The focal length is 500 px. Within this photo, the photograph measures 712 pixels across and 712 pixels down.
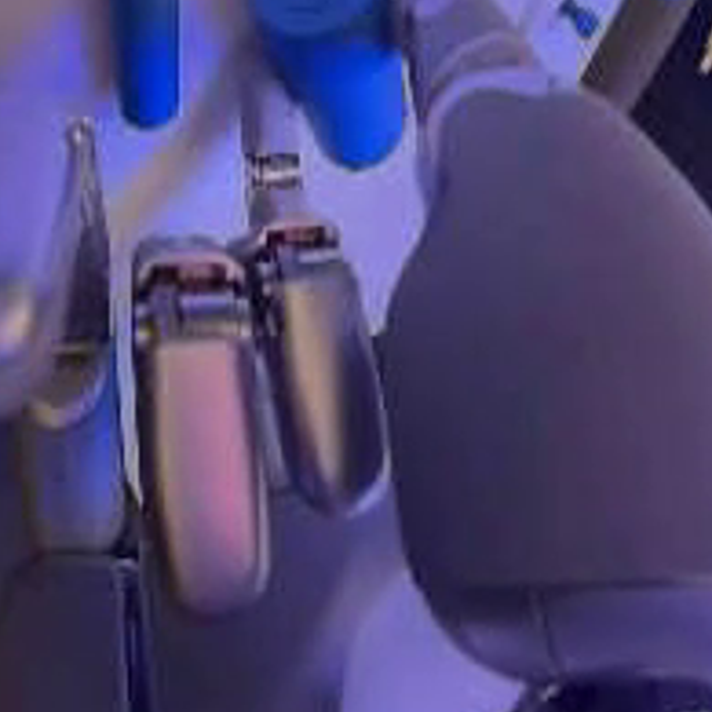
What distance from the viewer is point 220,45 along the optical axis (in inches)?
4.46

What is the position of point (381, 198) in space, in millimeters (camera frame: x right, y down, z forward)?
(12, -61, 233)

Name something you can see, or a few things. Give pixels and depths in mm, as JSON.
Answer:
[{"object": "short blue cylinder", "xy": [330, 27], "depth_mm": 100}]

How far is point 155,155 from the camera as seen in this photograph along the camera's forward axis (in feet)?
0.409

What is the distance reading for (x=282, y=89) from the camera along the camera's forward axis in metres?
0.121

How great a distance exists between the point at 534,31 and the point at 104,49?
0.203 metres

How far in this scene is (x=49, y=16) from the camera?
0.257 ft

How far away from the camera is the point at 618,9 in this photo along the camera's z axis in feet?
0.985

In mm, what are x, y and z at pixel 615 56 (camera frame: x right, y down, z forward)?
(244, -213, 379)

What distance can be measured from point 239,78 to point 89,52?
0.045m

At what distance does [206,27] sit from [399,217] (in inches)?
6.96

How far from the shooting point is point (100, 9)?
85 millimetres

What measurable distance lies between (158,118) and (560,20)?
0.750ft

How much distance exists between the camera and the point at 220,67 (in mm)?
118

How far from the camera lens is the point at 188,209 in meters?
0.150
